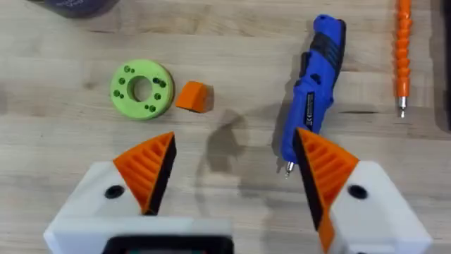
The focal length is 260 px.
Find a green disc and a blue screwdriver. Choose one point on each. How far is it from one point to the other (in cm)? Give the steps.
Green disc: at (135, 70), depth: about 37.3 cm
Blue screwdriver: at (321, 60), depth: about 33.9 cm
Gap in the image plane: about 25.7 cm
Depth gap = 37.3 - 33.9 = 3.4 cm
Distance = sqrt(gap in the image plane^2 + depth gap^2) = sqrt(25.7^2 + 3.4^2) = 25.9 cm
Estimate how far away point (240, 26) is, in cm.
38.4
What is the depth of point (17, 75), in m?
0.405
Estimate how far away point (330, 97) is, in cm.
34.2
